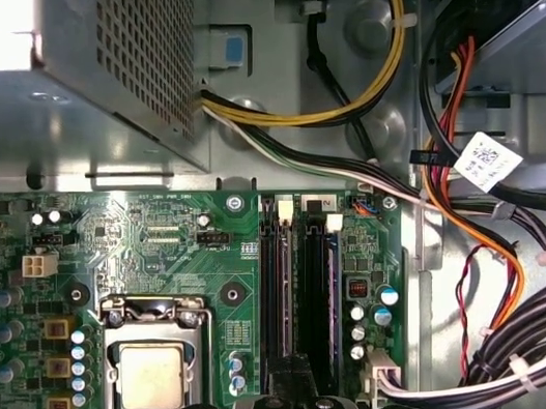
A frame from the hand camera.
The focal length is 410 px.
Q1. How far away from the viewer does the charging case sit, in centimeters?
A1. I don't see any charging case in this image.

